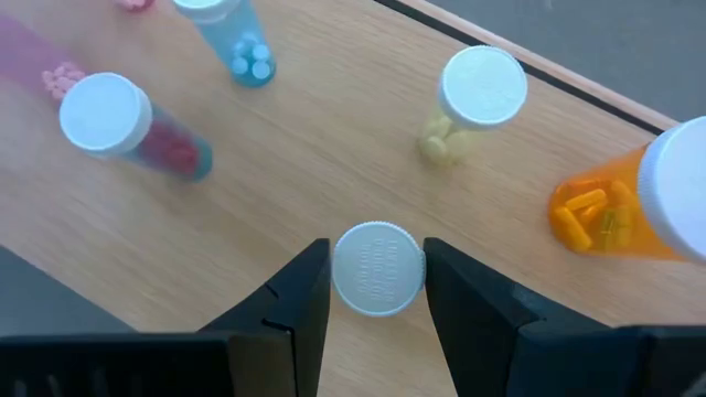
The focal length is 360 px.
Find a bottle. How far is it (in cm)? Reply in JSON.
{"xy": [116, 126], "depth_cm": 10.9}
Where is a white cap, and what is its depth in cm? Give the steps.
Pixel: (378, 255)
Endpoints: (378, 222), (378, 315)
Size in pixels = 315 − 222 = 93 px
Real size ≈ 2.5 cm
Distance = focal length × real size / size in pixels = 360 × 2.5 / 93 = 9.7 cm
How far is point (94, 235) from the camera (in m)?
0.168
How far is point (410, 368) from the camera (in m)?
0.155
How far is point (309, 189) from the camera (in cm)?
16.8
